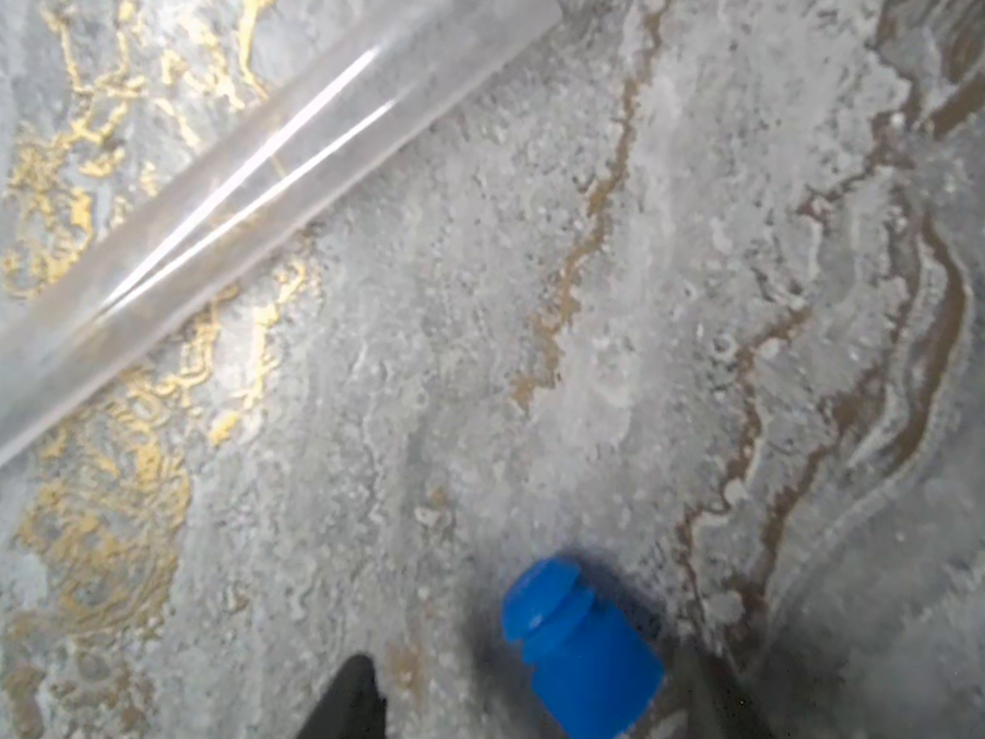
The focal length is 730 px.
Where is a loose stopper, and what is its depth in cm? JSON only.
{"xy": [584, 657], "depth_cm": 10.0}
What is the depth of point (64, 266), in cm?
10.8
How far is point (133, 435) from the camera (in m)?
0.111
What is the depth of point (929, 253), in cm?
9.7
